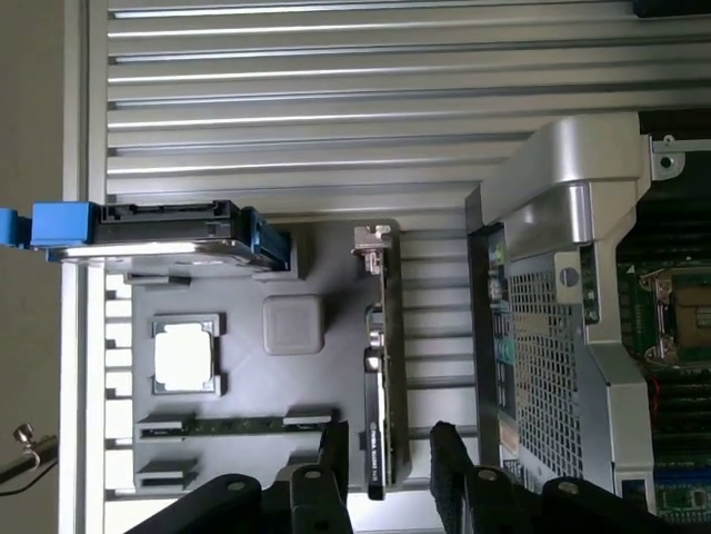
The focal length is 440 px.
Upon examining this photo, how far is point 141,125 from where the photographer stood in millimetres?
373

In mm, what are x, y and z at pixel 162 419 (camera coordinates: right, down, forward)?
(-145, 112, 329)

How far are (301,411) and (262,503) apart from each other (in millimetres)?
259

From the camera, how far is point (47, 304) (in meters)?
1.23

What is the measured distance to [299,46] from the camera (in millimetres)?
375

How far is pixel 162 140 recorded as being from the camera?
1.214ft

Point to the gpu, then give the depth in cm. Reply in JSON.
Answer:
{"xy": [380, 366], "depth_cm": 27.4}

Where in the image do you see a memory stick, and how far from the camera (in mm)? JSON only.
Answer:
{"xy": [239, 421], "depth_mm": 339}

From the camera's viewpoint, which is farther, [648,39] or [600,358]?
[648,39]

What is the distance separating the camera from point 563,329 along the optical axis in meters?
0.22

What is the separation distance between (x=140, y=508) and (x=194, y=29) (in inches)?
15.90

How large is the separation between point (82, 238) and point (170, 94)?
8.77 inches

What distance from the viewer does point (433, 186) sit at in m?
0.36

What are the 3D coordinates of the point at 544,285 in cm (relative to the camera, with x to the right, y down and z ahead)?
(10.6, 0.7, 24.3)

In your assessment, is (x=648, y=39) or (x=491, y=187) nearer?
(x=491, y=187)

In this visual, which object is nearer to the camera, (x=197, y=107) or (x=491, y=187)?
(x=491, y=187)

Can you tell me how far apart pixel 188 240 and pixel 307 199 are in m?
0.17

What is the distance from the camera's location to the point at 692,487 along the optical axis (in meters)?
0.32

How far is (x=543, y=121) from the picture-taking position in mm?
367
